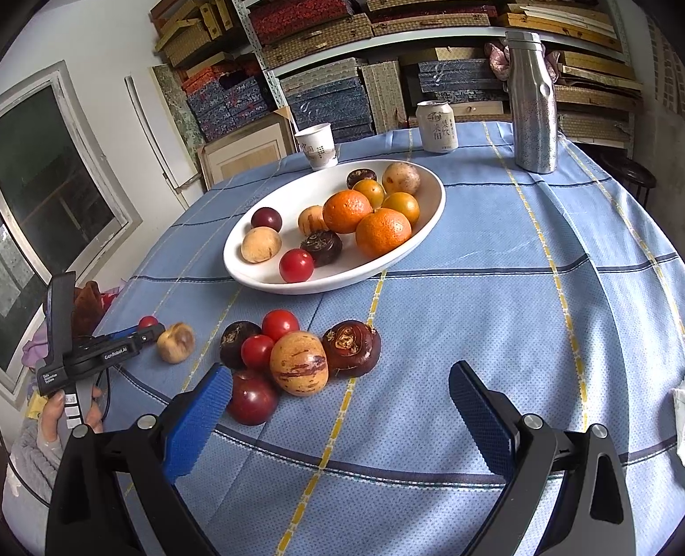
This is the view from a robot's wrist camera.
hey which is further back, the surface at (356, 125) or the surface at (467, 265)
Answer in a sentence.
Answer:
Depth comparison of the surface at (356, 125) and the surface at (467, 265): the farther is the surface at (356, 125).
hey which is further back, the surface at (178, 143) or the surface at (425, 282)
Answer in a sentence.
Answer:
Depth comparison of the surface at (178, 143) and the surface at (425, 282): the farther is the surface at (178, 143).
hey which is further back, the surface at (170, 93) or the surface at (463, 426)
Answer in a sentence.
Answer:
Depth comparison of the surface at (170, 93) and the surface at (463, 426): the farther is the surface at (170, 93).
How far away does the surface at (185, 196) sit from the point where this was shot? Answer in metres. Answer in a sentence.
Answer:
The surface at (185, 196) appears at a camera distance of 1.402m.
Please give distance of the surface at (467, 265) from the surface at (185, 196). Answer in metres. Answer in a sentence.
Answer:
The actual distance between the surface at (467, 265) and the surface at (185, 196) is close to 1.651m.
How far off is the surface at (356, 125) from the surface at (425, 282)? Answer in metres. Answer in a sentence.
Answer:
The Euclidean distance from the surface at (425, 282) to the surface at (356, 125) measures 1.258m.
